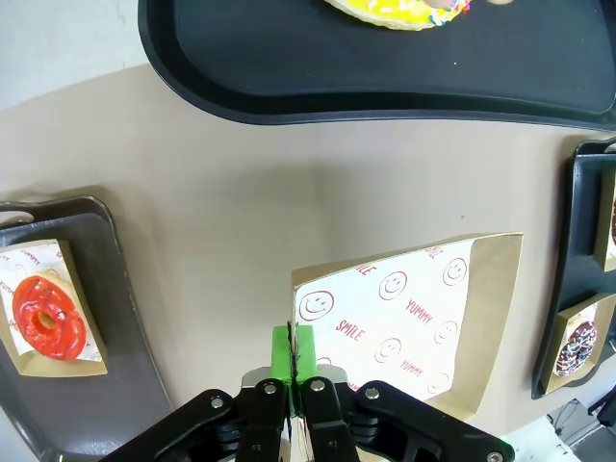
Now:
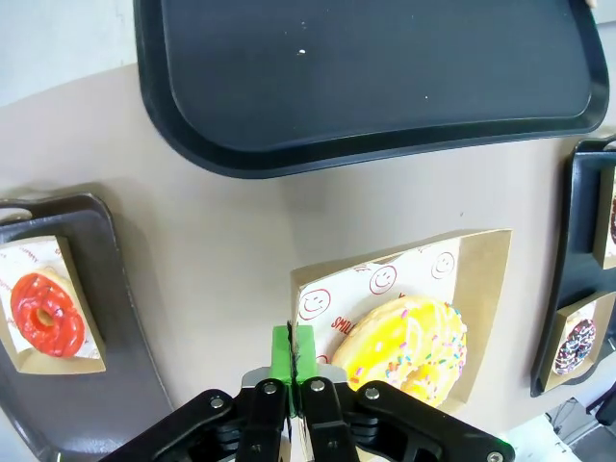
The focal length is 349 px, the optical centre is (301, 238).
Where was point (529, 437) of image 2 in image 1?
[531, 439]
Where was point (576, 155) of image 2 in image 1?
[577, 157]
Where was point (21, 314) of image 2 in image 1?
[23, 317]
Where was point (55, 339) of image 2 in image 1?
[56, 342]
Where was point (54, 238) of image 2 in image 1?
[55, 241]
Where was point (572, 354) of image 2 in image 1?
[573, 356]
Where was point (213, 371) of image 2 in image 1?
[214, 373]
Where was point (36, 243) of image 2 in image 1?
[37, 246]
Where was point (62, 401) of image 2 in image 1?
[63, 403]
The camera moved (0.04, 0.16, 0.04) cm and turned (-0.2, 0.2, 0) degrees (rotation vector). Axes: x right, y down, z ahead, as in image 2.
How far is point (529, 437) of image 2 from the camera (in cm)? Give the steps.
In image 1: (531, 439)
Lens distortion: too large to triangulate
Estimated depth: about 59.5 cm
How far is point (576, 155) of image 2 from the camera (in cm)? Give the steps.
In image 1: (577, 157)
Lens distortion: too large to triangulate
Estimated depth: about 31.8 cm
